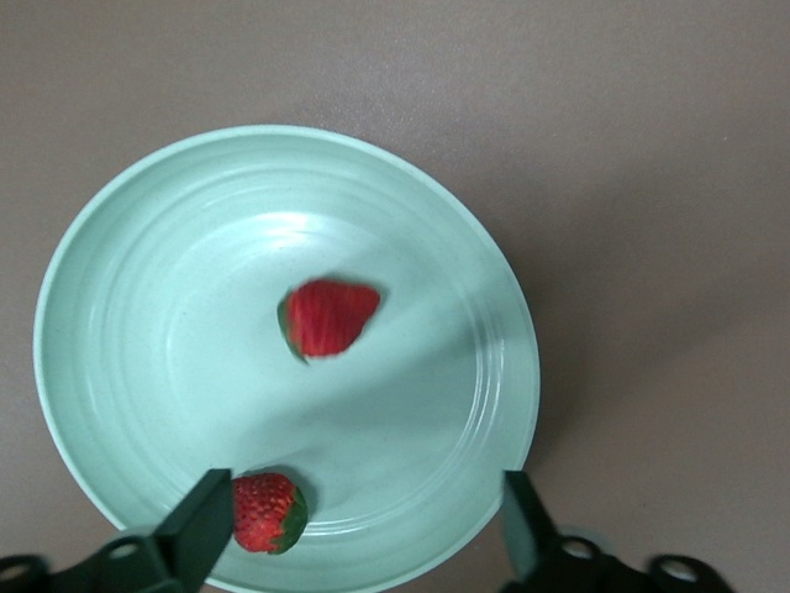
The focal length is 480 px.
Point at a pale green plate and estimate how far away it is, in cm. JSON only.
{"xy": [501, 309], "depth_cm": 18.3}
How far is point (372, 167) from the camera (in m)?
0.172
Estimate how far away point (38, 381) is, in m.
0.186
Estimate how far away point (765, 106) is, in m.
0.179
